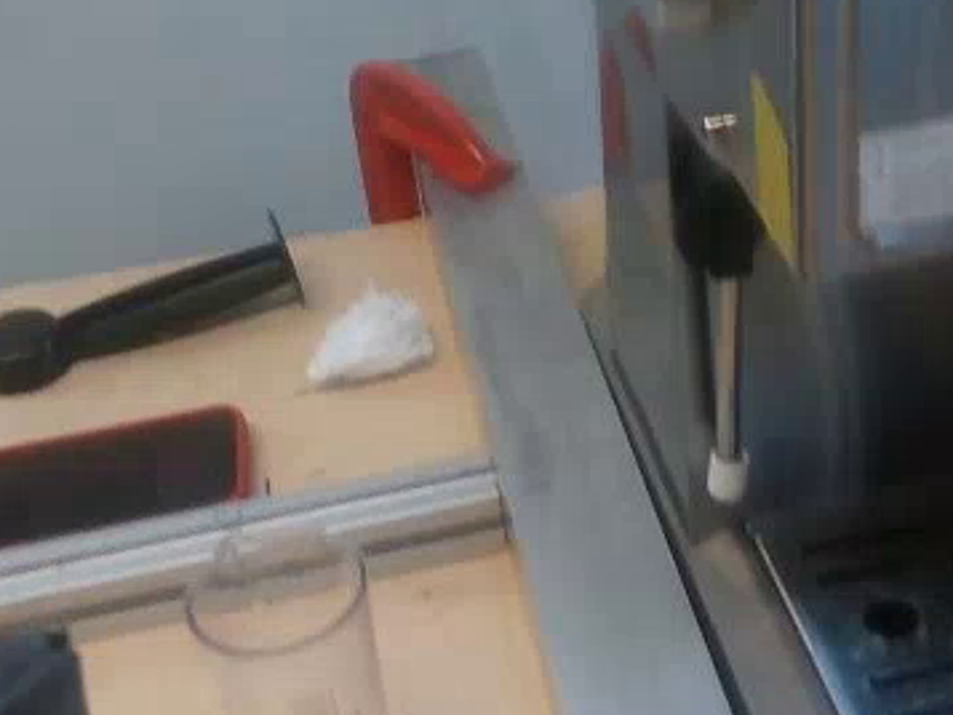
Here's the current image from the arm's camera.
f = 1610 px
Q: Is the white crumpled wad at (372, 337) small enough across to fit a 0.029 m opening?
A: no
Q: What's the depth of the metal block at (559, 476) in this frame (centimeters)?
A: 59.0
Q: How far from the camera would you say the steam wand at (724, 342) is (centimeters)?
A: 50.1
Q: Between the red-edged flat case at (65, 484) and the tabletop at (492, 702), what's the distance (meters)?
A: 0.219
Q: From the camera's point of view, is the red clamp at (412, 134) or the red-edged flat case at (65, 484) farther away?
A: red clamp
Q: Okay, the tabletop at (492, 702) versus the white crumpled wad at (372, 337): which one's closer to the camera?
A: tabletop
